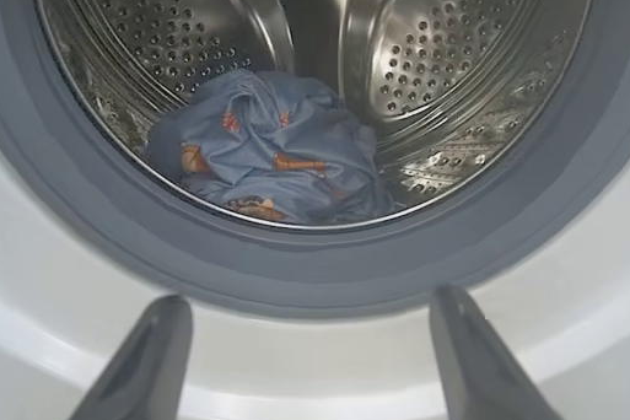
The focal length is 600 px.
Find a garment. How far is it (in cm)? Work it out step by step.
Position in the image: (264, 145)
Opposite edges: (157, 122), (375, 166)
Apparent size = √((375 - 157)² + (166 - 122)²) = 222 px
True size ≈ 16.7 cm
Distance = focal length × true size / apparent size = 600 × 16.7 / 222 = 45.1 cm
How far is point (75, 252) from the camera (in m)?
0.317
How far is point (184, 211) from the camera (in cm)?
38.1
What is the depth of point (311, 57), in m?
0.585
